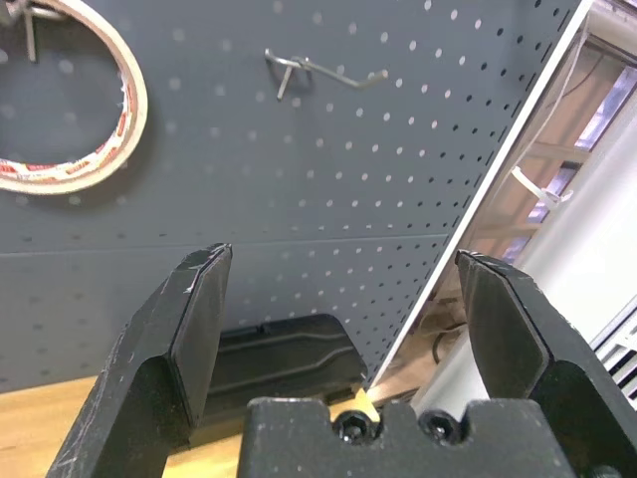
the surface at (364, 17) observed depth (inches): 9
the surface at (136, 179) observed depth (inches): 9
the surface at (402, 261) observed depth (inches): 16
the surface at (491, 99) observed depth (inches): 13
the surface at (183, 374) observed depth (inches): 3
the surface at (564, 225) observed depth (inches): 18
